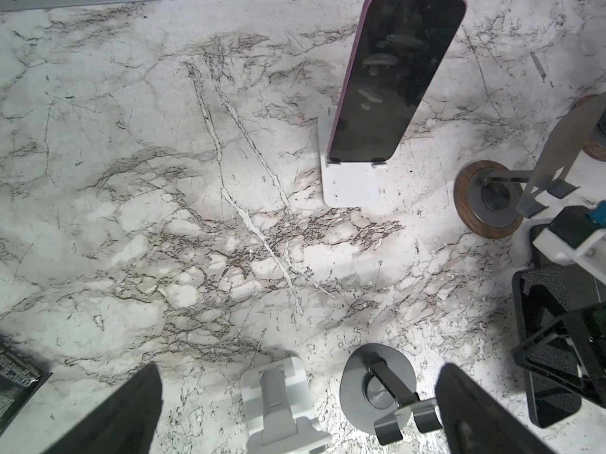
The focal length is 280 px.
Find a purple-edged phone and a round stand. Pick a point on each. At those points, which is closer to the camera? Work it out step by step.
Purple-edged phone: at (410, 18), depth ≈ 19.0 cm
Round stand: at (486, 205), depth ≈ 34.5 cm
Depths: 19.0 < 34.5
Closer to the camera: purple-edged phone
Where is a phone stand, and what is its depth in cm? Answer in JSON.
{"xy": [349, 178], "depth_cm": 33.1}
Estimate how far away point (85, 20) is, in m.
0.33
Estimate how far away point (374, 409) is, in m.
0.30
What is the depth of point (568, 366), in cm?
26.7
